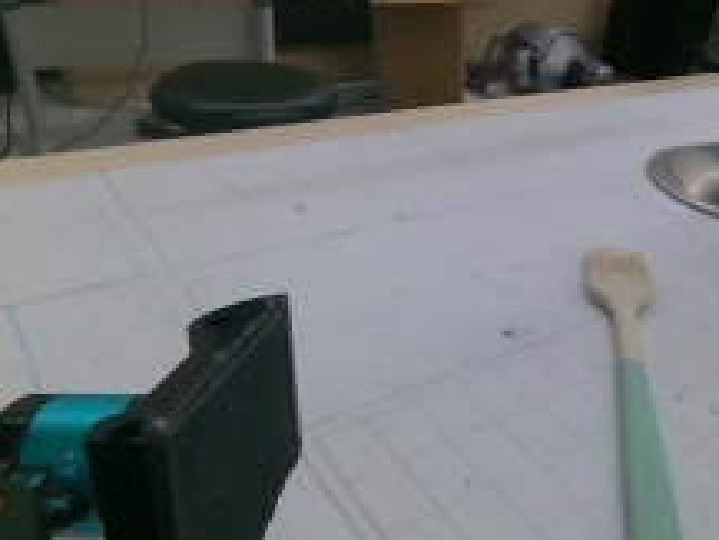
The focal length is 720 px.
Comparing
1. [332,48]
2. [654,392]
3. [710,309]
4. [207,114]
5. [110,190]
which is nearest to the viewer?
[654,392]

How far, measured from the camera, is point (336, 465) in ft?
0.780

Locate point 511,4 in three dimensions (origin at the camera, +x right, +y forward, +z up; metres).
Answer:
(0.635, 2.959, 1.096)

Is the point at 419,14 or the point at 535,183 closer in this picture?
the point at 535,183

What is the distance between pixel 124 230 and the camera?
385 mm

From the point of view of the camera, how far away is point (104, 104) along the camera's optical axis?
2.209m

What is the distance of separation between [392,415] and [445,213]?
17.3cm

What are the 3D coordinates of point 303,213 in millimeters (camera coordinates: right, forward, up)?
(-29, 405, 30)

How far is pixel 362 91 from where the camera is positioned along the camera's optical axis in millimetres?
2696

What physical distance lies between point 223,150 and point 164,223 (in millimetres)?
108

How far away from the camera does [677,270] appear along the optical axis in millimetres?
350

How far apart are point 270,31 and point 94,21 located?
0.430 m

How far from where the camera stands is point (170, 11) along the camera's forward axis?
2.022 metres

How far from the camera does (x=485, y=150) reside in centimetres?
49.3

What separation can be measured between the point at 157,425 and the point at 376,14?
7.664ft

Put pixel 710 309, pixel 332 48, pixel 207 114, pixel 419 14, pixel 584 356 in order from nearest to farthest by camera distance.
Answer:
1. pixel 584 356
2. pixel 710 309
3. pixel 207 114
4. pixel 419 14
5. pixel 332 48

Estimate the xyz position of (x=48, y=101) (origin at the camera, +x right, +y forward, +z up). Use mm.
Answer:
(-843, 2184, 464)

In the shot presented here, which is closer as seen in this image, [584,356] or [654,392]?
[654,392]

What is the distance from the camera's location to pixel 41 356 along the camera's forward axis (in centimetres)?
29.3

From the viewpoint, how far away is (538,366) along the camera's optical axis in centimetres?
28.1

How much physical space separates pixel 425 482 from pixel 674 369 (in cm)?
12.2

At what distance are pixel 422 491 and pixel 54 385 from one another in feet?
0.459

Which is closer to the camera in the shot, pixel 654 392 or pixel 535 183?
pixel 654 392
